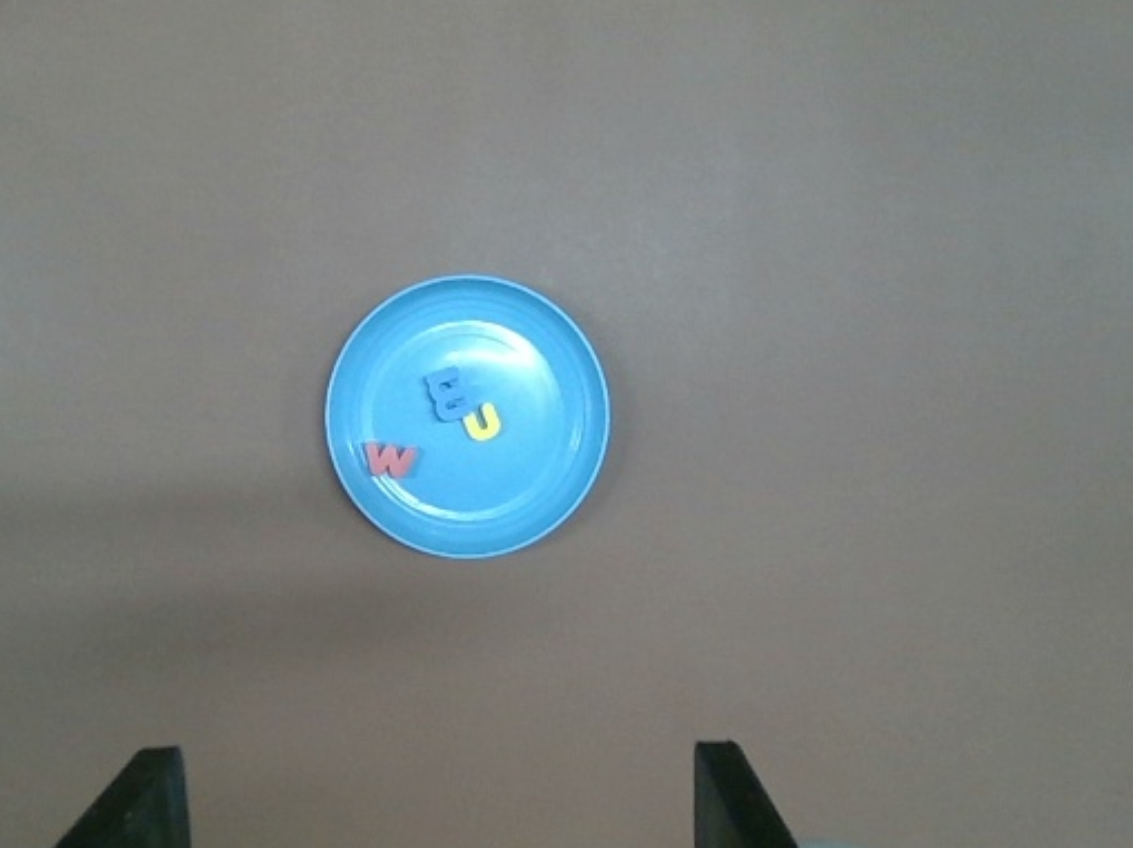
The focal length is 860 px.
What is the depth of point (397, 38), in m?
0.60
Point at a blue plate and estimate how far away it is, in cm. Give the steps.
Position in the image: (466, 395)
Opposite edges: (326, 417), (608, 417)
Size in pixels = 608 − 326 = 282 px
Real size ≈ 19.7 cm
Distance = focal length × real size / size in pixels = 860 × 19.7 / 282 = 60.1 cm
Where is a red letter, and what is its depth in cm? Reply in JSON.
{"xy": [392, 461], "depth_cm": 61.5}
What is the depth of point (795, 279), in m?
0.62
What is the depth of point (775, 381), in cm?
63.1
